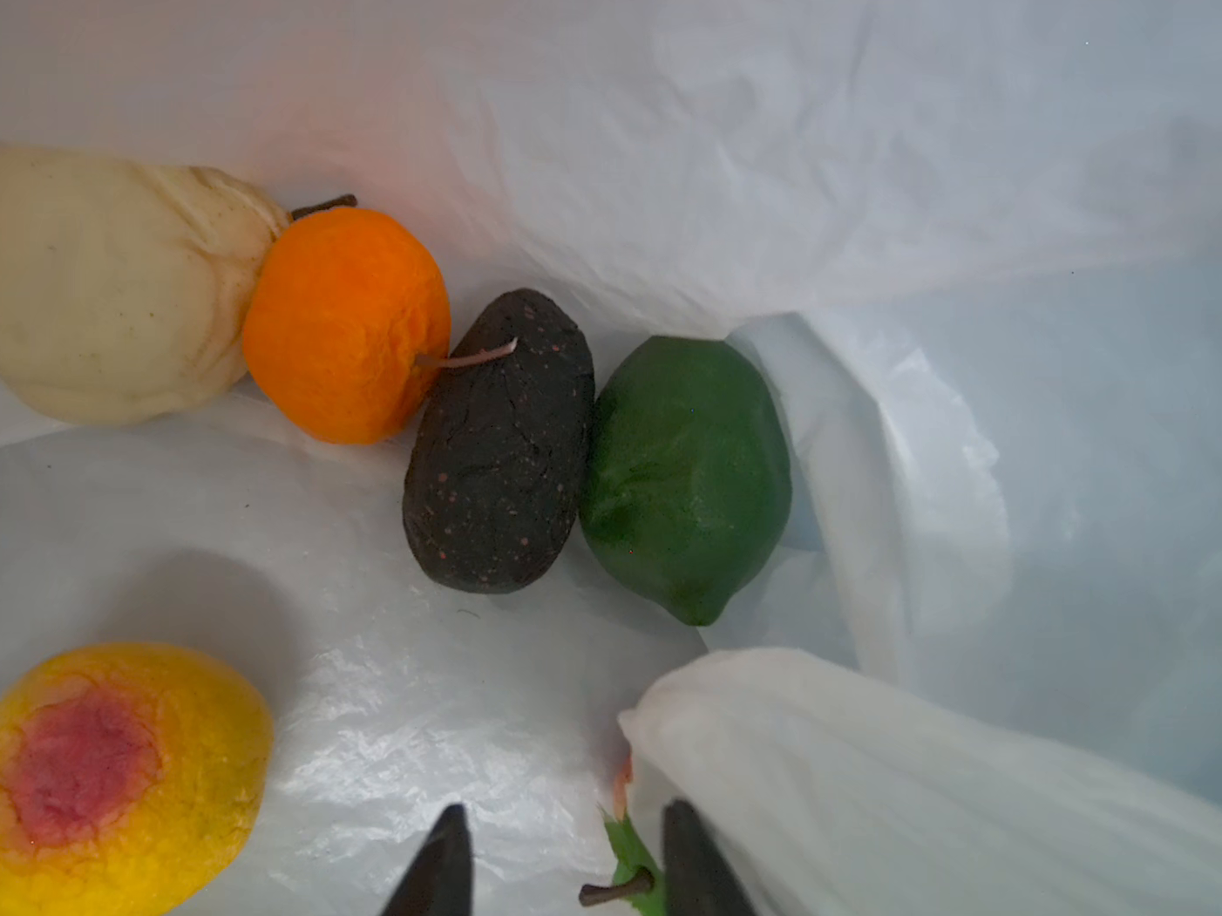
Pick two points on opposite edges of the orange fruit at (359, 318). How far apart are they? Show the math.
True span ≈ 5.8 cm
Edge pixels: (267, 394), (432, 258)
Span in pixels = √((432 - 267)² + (394 - 258)²) = 214 px
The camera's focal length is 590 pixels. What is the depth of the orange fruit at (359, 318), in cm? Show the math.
Distance from the camera = focal length · true span / span in pixels = 590 · 5.8 / 214 = 16.0 cm
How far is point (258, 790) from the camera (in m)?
0.158
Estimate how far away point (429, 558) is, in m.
0.162
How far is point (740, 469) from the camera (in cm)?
16.3
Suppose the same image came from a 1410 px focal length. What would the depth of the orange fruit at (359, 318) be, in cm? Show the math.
Distance from the camera = focal length · true span / span in pixels = 1410 · 5.8 / 214 = 38.2 cm
